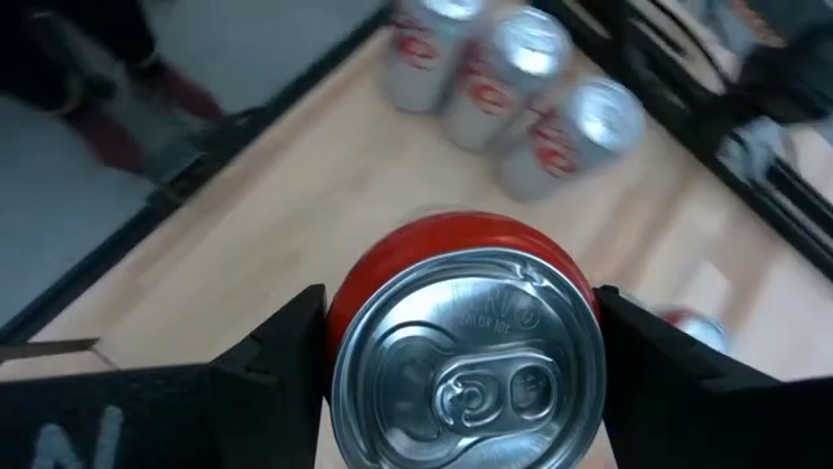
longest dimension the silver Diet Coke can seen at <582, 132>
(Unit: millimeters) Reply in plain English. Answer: A ruler laid along the silver Diet Coke can seen at <582, 132> would read about 130mm.
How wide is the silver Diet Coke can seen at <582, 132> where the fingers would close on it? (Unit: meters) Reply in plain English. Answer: Measured across, the silver Diet Coke can seen at <582, 132> comes to 0.06m.
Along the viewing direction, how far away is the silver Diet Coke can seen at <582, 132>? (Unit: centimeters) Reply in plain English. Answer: The distance from the camera to the silver Diet Coke can seen at <582, 132> is 29cm.
